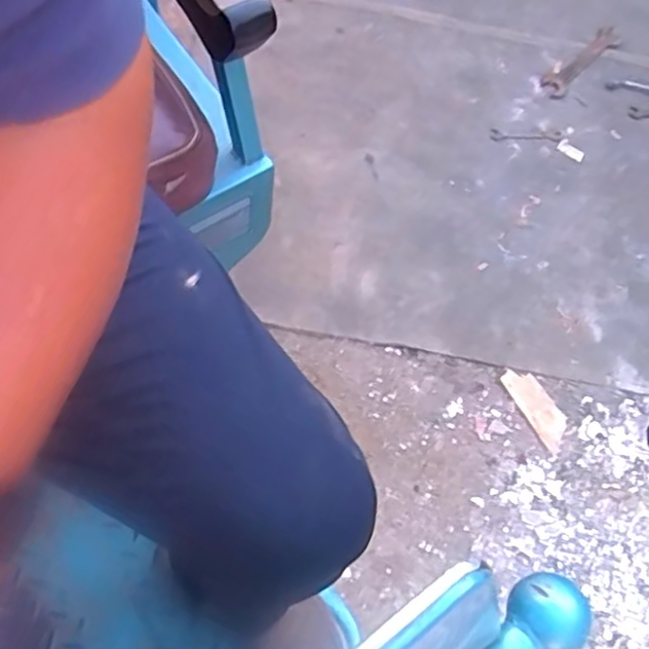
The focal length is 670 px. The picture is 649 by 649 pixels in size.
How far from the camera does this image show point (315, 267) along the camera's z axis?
3.926ft

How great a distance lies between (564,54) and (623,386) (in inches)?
29.07

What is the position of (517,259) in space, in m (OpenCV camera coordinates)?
(0.359, -0.122, 1.247)

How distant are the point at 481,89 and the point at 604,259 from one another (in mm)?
441

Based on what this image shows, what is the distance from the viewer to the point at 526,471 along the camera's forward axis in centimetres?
110.7

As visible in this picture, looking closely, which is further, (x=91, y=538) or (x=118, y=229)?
(x=91, y=538)

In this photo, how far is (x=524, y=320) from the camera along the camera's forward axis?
120.5 cm

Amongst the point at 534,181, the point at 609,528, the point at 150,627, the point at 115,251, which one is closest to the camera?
the point at 115,251

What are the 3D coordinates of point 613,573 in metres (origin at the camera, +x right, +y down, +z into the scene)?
(0.458, 0.395, 1.059)

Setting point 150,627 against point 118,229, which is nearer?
point 118,229

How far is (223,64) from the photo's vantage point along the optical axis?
512 millimetres

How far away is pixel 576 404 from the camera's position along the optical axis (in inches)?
45.79

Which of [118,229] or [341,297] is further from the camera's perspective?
[341,297]

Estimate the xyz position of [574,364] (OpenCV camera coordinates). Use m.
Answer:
(0.444, 0.070, 1.186)

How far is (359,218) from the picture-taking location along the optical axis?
49.35 inches

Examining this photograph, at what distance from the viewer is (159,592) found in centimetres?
76.7

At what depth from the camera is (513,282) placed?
1.236 metres

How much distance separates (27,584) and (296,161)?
84.0cm

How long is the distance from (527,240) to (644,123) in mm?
399

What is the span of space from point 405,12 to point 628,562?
118.8cm

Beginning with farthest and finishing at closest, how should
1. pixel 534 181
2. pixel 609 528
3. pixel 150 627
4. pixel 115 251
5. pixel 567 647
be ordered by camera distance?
pixel 534 181
pixel 609 528
pixel 150 627
pixel 567 647
pixel 115 251

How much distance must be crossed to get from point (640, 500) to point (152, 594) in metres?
0.795

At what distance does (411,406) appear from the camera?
1134 millimetres
